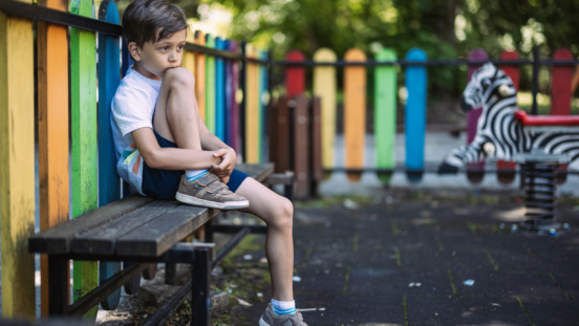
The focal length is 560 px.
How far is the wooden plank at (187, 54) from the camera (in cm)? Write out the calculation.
Endpoints: (188, 26), (188, 70)
Physical size ~ 27.8 cm
Size in the image = 70 - 26 = 44 px
Depth = focal length * physical size / size in the image = 560 * 27.8 / 44 = 353.8 cm
